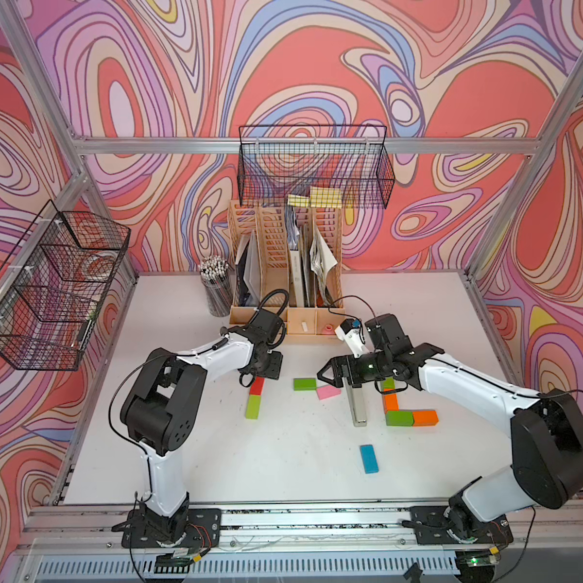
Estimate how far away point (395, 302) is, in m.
1.159
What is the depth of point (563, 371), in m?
0.864
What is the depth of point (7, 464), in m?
0.708
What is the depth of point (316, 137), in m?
0.925
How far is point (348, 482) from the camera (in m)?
0.812
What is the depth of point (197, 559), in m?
0.713
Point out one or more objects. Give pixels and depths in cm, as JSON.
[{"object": "green block", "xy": [300, 383], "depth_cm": 95.9}, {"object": "dark green block near organizer", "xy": [393, 419], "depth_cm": 90.2}, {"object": "clear cup of pencils", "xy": [216, 274], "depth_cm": 97.5}, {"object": "teal block", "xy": [369, 460], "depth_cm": 83.2}, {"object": "black white stapler", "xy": [357, 395], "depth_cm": 90.6}, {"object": "beige desk organizer", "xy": [290, 260], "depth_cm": 87.6}]
